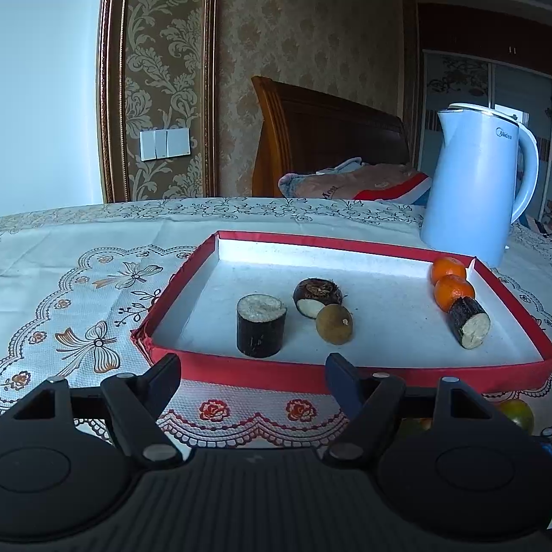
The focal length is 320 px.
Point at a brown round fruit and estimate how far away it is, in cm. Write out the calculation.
Position in the image: (333, 321)
Edges: (334, 304), (334, 344)
Apparent size = 344 - 304 = 40 px
Real size ≈ 3.0 cm
Distance from the camera = focal length · real size / apparent size = 320 · 3.0 / 40 = 24.0 cm
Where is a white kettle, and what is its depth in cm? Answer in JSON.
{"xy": [472, 206], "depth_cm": 36.3}
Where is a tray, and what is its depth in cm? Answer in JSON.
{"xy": [401, 332], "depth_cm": 24.8}
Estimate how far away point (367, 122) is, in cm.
172.1
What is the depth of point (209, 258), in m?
0.33
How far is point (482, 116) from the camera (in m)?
0.31
